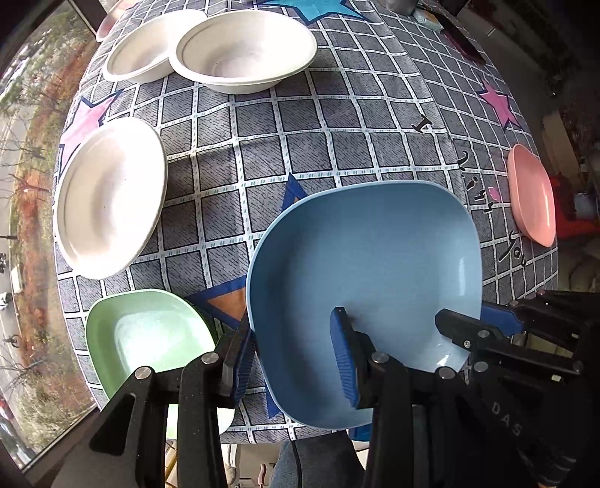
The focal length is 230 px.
Guess how far the checked tablecloth located at (338, 113) is from the lens.
A: 226 mm B: 579 mm C: 141 mm D: 361 mm
A
How far is the blue plate located at (369, 270) from me, looking through this camera?
A: 80 mm B: 126 mm
B
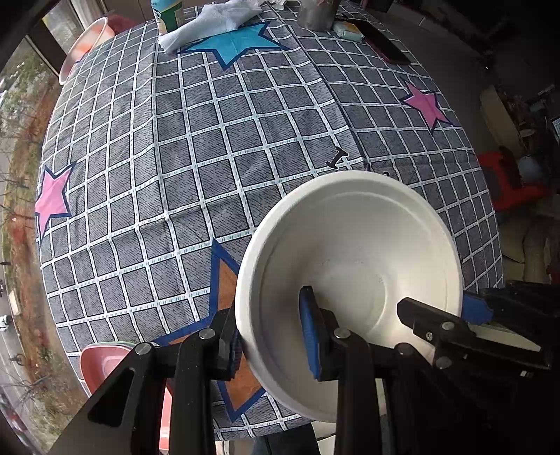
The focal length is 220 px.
Guess how far the white paper bowl located at (354, 245) is from the lens.
A: 139 mm B: 213 mm
A
How far is the grey checked cloth located at (209, 157) from me, looking through this camera?
A: 426 mm B: 245 mm C: 141 mm D: 741 mm
B
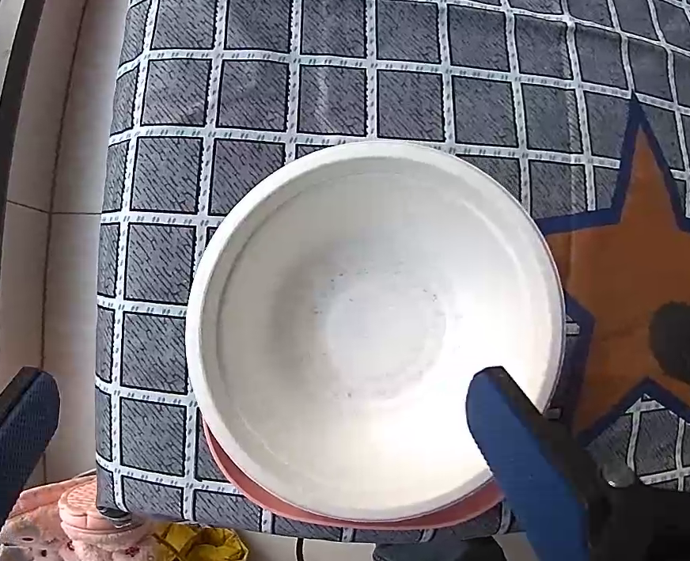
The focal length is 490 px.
Guess how far the point at (236, 427) is from the lens.
A: 176 mm B: 111 mm
A
How far is the white bowl located at (369, 326) from me, looking through this camera?
A: 210 mm B: 150 mm C: 294 mm
A
